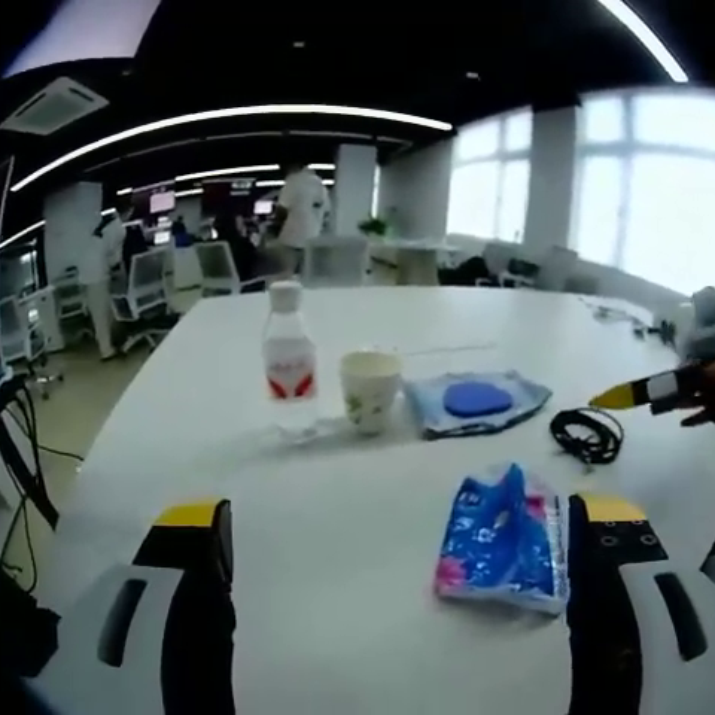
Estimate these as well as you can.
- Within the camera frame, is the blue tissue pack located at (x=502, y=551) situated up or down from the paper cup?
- Down.
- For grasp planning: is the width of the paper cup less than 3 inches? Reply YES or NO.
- YES.
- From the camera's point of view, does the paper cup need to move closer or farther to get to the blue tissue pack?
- Closer.
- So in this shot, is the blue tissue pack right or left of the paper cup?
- Right.
